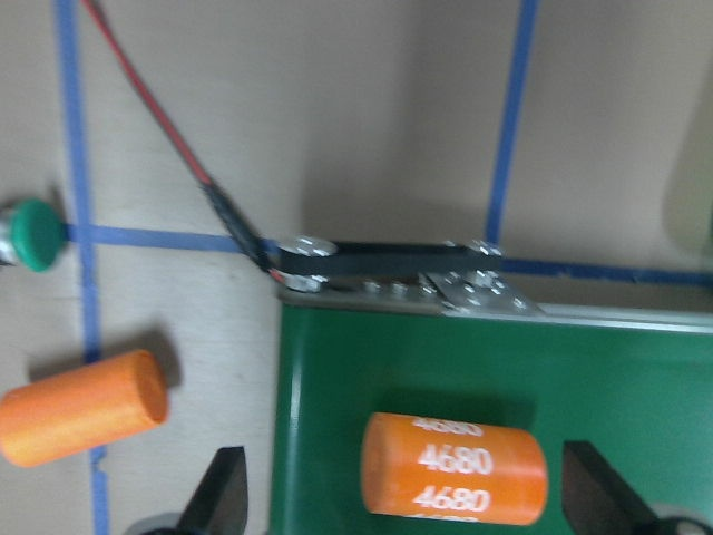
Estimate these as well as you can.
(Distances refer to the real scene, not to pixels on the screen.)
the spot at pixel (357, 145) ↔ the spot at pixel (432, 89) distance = 0.053 m
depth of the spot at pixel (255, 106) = 0.283 m
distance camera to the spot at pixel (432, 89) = 0.292 m
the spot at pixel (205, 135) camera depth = 0.284 m
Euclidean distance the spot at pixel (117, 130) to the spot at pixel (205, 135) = 0.046 m
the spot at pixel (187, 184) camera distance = 0.290 m
